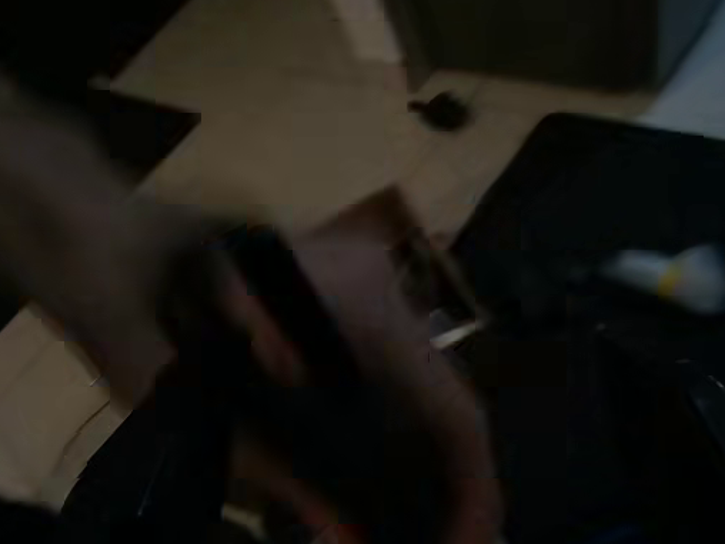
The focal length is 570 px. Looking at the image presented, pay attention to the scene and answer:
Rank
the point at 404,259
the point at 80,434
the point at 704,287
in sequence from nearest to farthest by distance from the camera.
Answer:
the point at 704,287 → the point at 404,259 → the point at 80,434

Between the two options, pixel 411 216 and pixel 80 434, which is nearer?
pixel 411 216

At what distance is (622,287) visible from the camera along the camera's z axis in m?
0.777

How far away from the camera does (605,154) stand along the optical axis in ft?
3.032

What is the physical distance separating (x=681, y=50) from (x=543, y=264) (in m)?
0.468

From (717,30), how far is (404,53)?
1.907 ft

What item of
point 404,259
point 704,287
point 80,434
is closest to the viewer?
point 704,287

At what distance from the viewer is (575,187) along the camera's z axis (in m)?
0.910

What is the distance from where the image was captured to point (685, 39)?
3.093ft

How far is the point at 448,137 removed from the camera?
110.4cm

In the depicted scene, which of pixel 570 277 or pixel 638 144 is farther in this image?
pixel 638 144

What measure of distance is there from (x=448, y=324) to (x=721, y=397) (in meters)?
0.650

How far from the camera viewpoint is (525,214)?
916 millimetres

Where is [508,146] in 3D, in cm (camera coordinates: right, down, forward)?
(26.9, -22.9, 102.9)

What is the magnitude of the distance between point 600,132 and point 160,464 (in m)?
1.019

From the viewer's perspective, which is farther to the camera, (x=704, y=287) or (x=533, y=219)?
(x=533, y=219)

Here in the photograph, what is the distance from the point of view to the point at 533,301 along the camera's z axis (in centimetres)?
77.5

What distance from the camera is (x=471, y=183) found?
1.009 meters

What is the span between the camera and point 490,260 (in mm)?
892

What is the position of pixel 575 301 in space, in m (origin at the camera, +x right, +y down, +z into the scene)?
(0.294, 0.041, 0.768)

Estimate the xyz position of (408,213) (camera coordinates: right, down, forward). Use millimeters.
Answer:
(70, -85, 829)

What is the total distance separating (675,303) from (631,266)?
0.242 ft

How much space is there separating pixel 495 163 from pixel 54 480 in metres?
0.949
